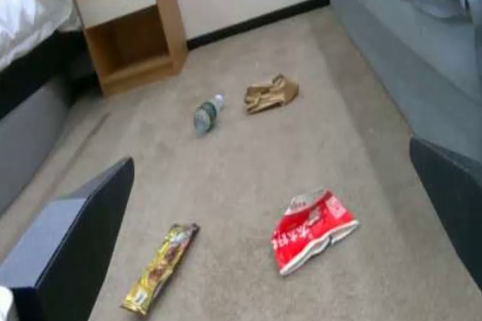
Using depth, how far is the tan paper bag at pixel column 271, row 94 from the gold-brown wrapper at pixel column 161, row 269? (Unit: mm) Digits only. 580
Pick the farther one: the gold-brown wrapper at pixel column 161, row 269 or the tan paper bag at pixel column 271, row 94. tan paper bag
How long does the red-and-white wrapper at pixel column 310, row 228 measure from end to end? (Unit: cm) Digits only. 15.5
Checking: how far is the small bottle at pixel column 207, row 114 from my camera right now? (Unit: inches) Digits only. 43.8
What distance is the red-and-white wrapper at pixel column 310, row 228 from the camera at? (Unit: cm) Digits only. 64.9
